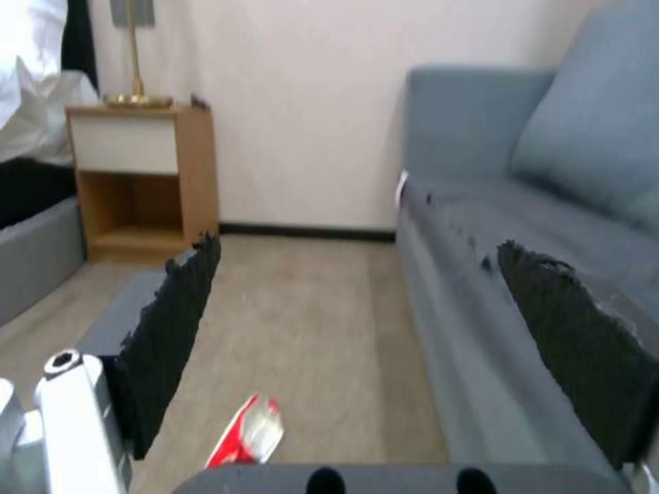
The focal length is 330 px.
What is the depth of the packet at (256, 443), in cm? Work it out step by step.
True size ~ 10.0 cm
Edge pixels: (228, 426), (272, 453)
Size in pixels = sqrt((272 - 228)**2 + (453 - 426)**2) = 52 px
Depth = focal length * true size / size in pixels = 330 * 10.0 / 52 = 63.5 cm
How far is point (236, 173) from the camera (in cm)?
149.3
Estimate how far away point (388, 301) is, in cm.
111.3
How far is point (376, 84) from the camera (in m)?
1.373
